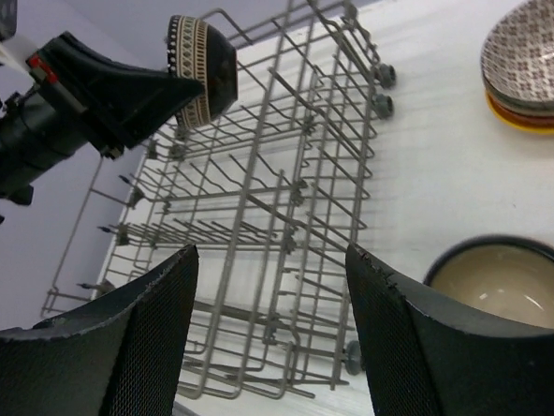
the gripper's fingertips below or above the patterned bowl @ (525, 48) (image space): below
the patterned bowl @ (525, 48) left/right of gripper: right
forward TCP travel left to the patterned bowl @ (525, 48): 0.255 meters
